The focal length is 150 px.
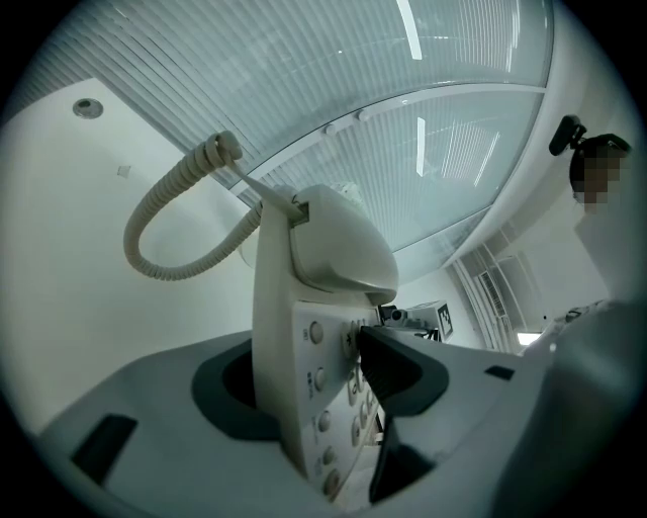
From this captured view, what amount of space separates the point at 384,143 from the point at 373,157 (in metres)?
0.057

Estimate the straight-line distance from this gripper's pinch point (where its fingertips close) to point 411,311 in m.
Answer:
0.187

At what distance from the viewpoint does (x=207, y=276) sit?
229mm

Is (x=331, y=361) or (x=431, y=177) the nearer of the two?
(x=331, y=361)

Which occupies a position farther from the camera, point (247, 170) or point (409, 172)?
point (409, 172)

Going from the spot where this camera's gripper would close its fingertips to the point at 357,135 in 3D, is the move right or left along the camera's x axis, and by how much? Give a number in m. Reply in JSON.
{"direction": "right", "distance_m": 0.083}

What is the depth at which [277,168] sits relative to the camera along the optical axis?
38.8 cm

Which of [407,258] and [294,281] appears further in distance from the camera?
[407,258]

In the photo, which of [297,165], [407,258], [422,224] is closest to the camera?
[297,165]

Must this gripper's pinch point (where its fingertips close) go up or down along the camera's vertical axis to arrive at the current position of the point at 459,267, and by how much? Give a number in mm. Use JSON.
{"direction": "down", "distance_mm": 145}

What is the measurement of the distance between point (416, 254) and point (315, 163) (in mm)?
1405

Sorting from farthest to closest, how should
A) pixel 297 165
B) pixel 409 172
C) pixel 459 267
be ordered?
pixel 459 267
pixel 409 172
pixel 297 165

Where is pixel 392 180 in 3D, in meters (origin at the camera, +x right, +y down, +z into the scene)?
(0.268, -0.306, 0.536)

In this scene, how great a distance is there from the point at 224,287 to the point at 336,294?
263mm

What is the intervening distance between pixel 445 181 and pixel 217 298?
0.972 m

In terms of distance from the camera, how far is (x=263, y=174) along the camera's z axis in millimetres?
369

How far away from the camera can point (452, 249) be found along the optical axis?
1.756 meters

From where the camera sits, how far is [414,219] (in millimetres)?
833

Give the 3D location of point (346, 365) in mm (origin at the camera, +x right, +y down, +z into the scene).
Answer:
(12, 63, 78)

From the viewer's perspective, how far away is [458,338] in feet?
7.638

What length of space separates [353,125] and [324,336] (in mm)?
476

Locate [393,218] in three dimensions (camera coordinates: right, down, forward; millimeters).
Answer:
(373, -216, 771)

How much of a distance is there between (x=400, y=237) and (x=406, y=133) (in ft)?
2.389

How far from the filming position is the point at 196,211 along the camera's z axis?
0.243 meters

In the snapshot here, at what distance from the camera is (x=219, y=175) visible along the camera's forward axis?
12.77 inches

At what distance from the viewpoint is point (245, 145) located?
0.298m

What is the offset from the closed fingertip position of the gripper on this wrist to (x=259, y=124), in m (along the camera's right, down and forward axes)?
(-0.159, -0.361, 0.159)
